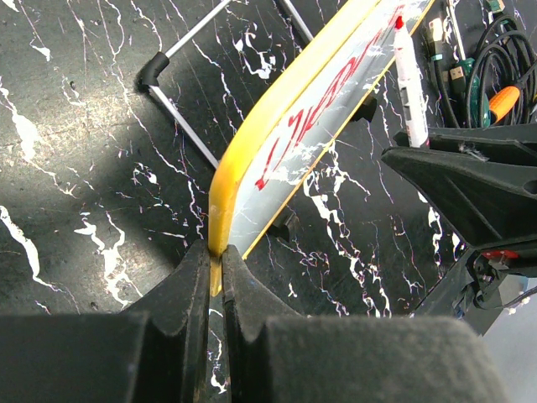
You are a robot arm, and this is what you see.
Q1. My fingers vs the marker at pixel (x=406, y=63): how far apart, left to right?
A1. right by 9 centimeters

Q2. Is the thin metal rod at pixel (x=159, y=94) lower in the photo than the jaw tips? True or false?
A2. false

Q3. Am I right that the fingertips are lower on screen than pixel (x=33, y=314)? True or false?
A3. false

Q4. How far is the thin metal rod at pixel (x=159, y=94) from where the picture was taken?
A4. 26 centimeters

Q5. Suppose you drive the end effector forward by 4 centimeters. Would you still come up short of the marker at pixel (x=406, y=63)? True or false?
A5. true

